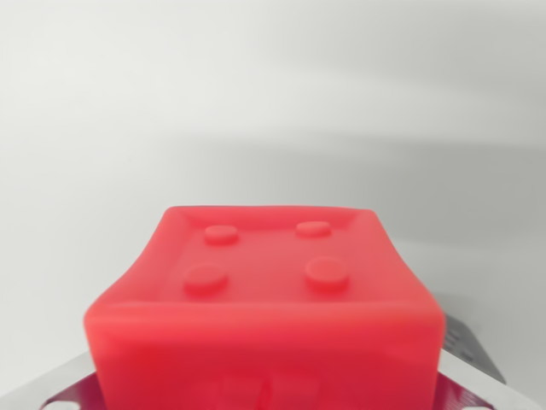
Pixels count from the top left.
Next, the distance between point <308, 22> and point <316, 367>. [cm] 19.4 cm
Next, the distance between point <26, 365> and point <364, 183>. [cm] 24.5 cm
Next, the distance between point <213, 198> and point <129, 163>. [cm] 5.1 cm
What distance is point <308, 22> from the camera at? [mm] 222 mm
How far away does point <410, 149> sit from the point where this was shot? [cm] 24.1 cm
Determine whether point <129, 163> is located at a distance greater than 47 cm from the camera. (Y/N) N
